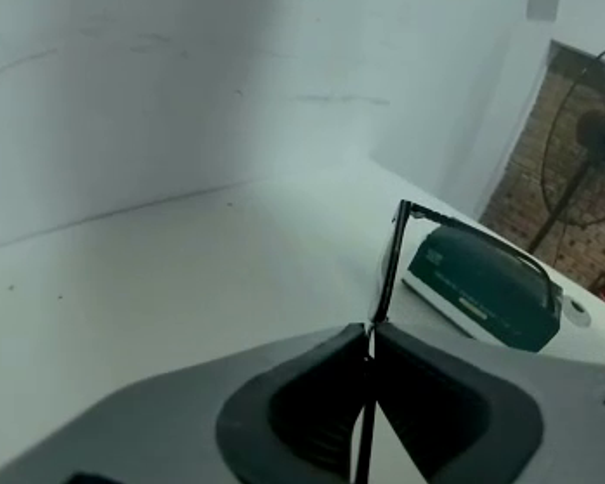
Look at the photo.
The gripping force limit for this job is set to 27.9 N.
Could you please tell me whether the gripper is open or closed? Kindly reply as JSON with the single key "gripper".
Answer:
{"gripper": "closed"}
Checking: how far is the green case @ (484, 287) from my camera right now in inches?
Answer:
The green case @ (484, 287) is at a depth of 8.2 in.
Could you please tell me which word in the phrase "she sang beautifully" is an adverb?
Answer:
Beautifully
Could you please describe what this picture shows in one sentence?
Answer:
A gripper's dark fingers meet around a black cord above a pale surface, with a dark green case-like object on the right and a fan in front of a brick wall beyond.
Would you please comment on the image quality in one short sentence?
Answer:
The image is somewhat soft and hazy, with a cool, greenish tint.
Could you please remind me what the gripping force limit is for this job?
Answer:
27.9 N
